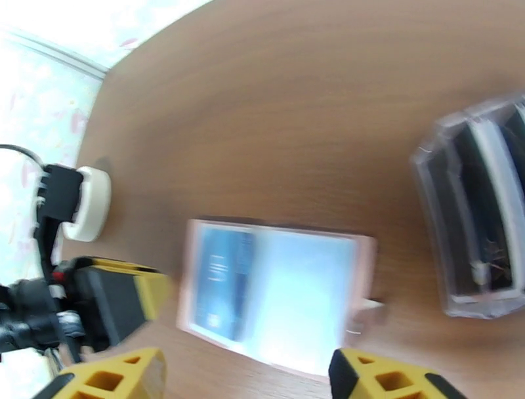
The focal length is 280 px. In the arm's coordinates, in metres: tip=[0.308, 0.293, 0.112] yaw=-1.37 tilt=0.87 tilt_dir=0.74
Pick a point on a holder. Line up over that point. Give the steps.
Holder: pixel (296, 295)
Where the gripper would land: (340, 319)
Error right in the picture ≈ -0.032 m
Error up in the picture ≈ 0.017 m
Picture right, in the arm's axes = (cos(yaw), sin(yaw)) = (cos(-1.37), sin(-1.37)) = (0.199, -0.980)
Picture up, in the arm's axes = (-sin(yaw), cos(yaw)) = (0.980, 0.199)
Move = error right × picture right + error up × picture up = -0.032 × (0.199, -0.980) + 0.017 × (0.980, 0.199) = (0.010, 0.035) m
Target = tip + move = (0.308, 0.293) + (0.010, 0.035) = (0.318, 0.328) m
Distance to move = √(0.010² + 0.035²) = 0.036 m
Lined up to begin with (within 0.02 m)? 0.036 ≥ 0.02, so no
